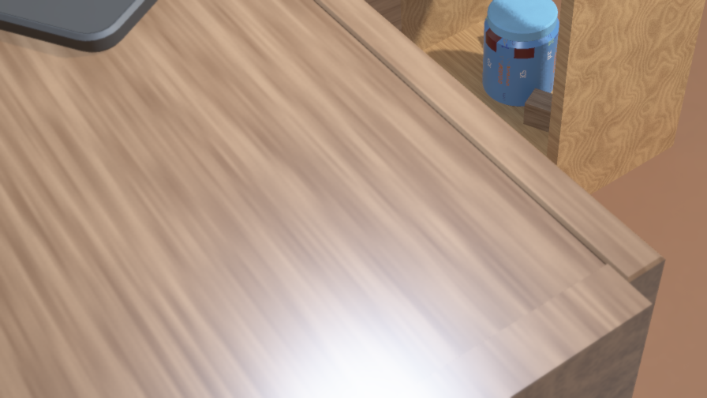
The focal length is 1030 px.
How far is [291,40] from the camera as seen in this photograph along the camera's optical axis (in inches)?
14.00

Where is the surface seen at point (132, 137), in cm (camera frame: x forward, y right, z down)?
(32.9, -7.1, -2.0)

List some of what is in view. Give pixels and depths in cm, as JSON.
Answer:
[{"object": "jar", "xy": [519, 49], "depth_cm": 112.3}]

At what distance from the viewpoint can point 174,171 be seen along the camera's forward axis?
317 mm

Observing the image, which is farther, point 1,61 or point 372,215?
point 1,61

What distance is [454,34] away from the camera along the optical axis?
50.71 inches

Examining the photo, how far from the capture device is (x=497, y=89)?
3.871 feet

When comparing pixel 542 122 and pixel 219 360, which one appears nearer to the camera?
pixel 219 360

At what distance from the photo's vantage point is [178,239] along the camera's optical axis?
0.979 feet

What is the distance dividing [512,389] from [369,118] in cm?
10.7

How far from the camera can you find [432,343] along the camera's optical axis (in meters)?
0.27

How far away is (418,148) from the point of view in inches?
12.45

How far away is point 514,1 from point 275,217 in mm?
896

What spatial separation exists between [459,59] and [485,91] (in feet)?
0.24

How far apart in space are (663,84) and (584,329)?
0.85 metres

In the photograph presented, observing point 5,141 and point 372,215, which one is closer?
point 372,215

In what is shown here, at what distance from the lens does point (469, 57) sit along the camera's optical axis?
1.26 meters

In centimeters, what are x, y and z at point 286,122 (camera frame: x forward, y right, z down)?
(32.8, -2.1, -2.5)
